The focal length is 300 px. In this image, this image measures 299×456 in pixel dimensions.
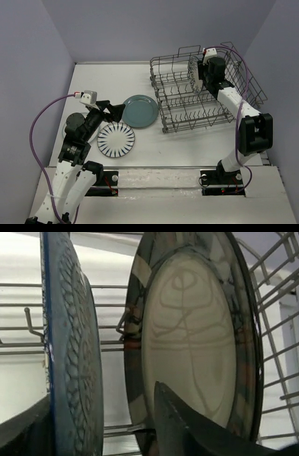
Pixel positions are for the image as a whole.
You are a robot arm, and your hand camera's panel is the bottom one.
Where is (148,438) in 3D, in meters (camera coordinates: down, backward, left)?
(0.091, -0.284, 0.001)

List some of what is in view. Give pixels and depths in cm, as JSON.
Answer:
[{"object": "tan plate", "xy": [198, 342], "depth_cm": 21.0}]

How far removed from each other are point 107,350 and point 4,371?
122 mm

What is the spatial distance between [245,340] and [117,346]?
0.782ft

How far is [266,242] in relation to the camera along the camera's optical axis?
1.470ft

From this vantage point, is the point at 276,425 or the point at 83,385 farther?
the point at 276,425

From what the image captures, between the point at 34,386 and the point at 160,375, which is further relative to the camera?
the point at 34,386

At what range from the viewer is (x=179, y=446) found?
0.09 metres

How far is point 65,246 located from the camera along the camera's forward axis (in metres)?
0.14

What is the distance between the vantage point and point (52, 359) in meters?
0.11

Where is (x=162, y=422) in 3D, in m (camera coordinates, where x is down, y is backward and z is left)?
(0.032, -0.124, -0.005)

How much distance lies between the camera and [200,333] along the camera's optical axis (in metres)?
0.21

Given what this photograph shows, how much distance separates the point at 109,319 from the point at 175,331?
0.519 ft

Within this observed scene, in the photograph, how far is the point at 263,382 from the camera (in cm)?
14.1

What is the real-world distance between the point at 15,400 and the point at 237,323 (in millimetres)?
262

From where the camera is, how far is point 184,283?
225 mm

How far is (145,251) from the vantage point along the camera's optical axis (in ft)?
0.90

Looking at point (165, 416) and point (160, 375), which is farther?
point (160, 375)
